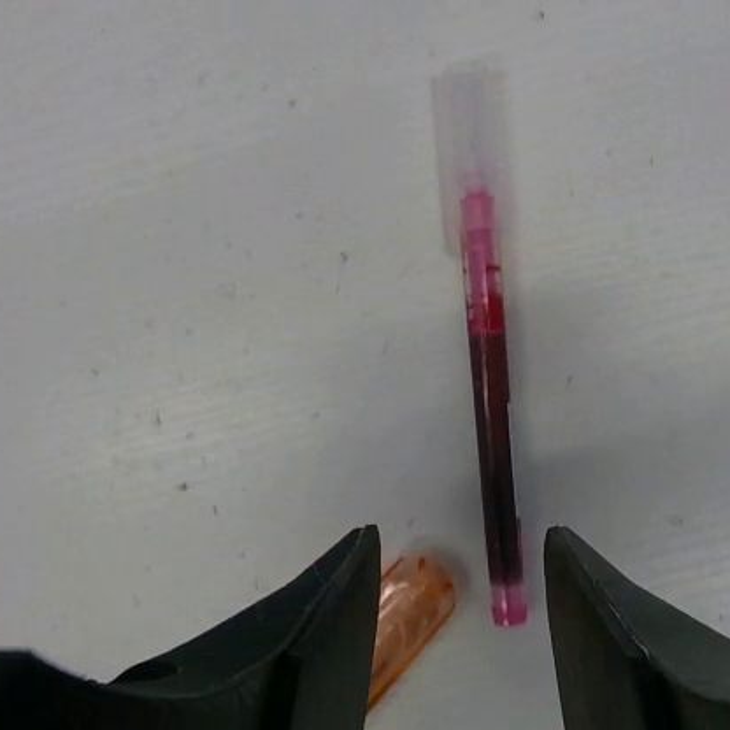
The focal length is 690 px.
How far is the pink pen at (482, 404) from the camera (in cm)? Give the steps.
Physical span ≈ 14.4 cm
Endpoints: (465, 66), (493, 619)
Span in pixels = √((493 − 465)² + (619 − 66)²) = 554 px
Distance from the camera = focal length × physical span / span in pixels = 690 × 14.4 / 554 = 17.9 cm
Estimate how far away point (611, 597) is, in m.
0.099
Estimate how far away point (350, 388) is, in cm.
18.6
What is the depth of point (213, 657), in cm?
7.8
